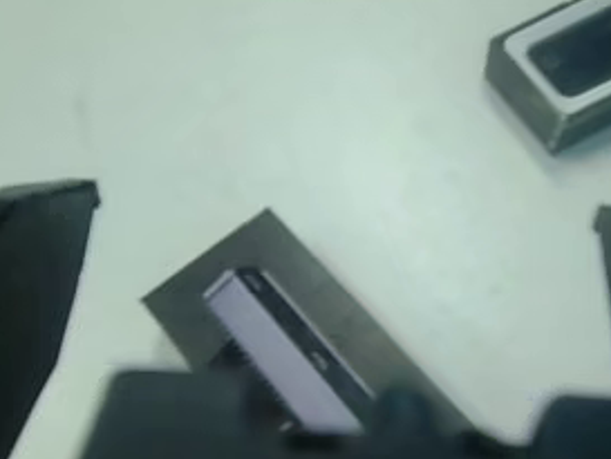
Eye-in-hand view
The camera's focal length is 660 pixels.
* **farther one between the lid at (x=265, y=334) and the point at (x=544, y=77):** the point at (x=544, y=77)
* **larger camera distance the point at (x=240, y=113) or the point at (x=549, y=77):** the point at (x=240, y=113)
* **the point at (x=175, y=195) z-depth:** 26.5 cm
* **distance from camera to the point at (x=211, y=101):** 28.5 cm
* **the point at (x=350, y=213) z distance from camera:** 25.0 cm
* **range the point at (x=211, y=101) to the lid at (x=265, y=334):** 12.1 cm
